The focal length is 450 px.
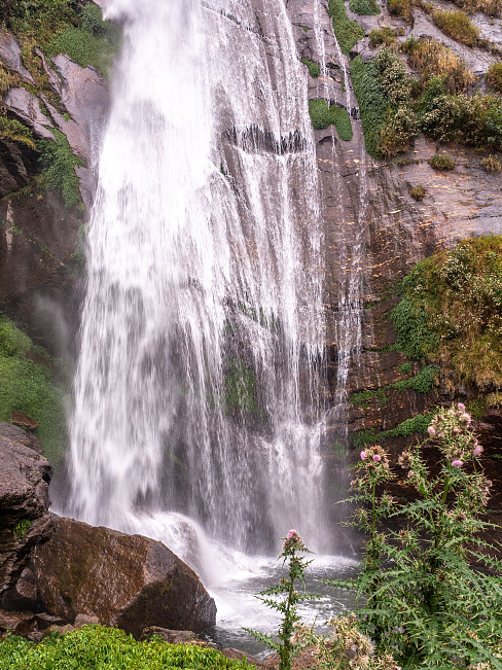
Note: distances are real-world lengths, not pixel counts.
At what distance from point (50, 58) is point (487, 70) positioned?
17.3 meters

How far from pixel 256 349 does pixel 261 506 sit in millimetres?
5254

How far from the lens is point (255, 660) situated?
577 centimetres

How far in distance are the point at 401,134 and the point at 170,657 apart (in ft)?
59.7

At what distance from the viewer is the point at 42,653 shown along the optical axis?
5.13 m

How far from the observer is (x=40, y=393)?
12.9m

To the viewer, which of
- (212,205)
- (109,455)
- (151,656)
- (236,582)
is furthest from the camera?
(212,205)

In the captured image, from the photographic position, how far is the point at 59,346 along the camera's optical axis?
14505 mm

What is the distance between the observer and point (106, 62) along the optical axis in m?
19.7

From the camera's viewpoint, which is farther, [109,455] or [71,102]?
[71,102]

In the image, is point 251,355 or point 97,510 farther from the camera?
point 251,355

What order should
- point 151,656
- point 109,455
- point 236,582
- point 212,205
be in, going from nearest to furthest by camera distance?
point 151,656
point 236,582
point 109,455
point 212,205

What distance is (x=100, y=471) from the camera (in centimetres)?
1295

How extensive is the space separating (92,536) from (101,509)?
14.0ft

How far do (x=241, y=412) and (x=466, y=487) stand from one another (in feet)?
41.9

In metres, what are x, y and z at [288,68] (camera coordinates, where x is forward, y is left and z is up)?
(21.66, -1.78, 12.34)

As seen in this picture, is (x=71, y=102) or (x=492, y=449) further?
(x=71, y=102)

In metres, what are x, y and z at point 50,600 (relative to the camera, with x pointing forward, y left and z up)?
(7.51, 3.44, -4.57)

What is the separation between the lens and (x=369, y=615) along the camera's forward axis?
2628 mm

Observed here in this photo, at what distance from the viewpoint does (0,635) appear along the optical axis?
6152mm

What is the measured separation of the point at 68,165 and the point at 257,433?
11030mm

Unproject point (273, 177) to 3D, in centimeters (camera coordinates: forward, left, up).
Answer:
(1896, -94, 646)

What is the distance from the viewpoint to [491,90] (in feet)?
60.1
